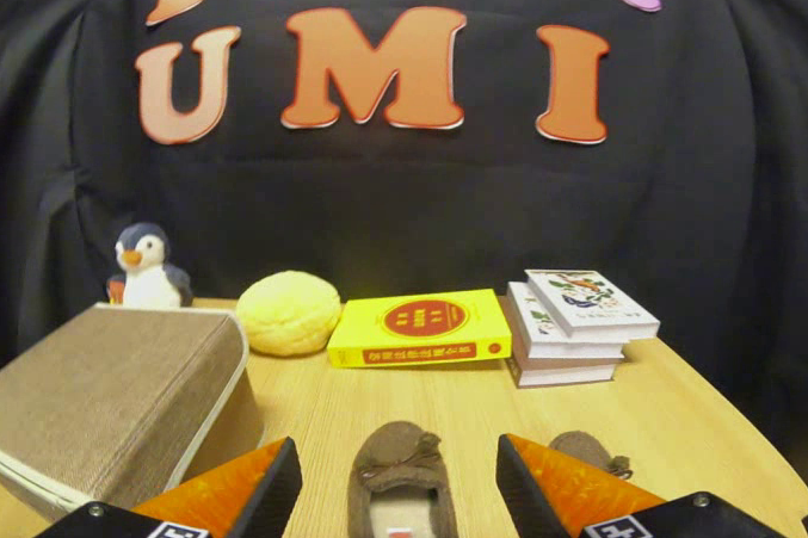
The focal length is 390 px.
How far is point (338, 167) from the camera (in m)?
0.746
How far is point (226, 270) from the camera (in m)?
0.833
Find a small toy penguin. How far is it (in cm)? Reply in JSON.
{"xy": [149, 270], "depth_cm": 55.9}
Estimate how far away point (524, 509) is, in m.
0.102
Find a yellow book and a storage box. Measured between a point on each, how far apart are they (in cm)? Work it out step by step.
Yellow book: pixel (419, 326), depth ≈ 58.1 cm
Storage box: pixel (109, 401), depth ≈ 20.9 cm
Gap in the image plane ≈ 23.6 cm
Depth gap = 58.1 - 20.9 = 37.2 cm
Straight-line distance = sqrt(gap in the image plane^2 + depth gap^2) = sqrt(23.6^2 + 37.2^2) = 44.1 cm
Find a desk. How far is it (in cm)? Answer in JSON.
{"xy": [340, 412], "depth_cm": 45.9}
